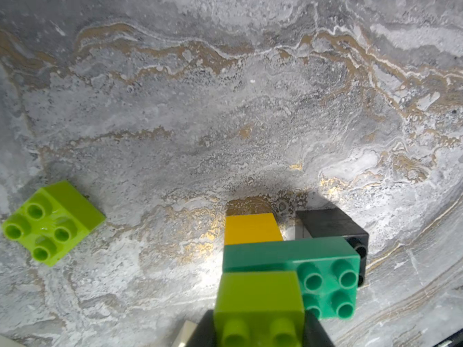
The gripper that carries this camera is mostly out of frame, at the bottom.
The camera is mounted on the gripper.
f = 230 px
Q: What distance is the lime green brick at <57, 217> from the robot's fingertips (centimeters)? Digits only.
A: 12.0
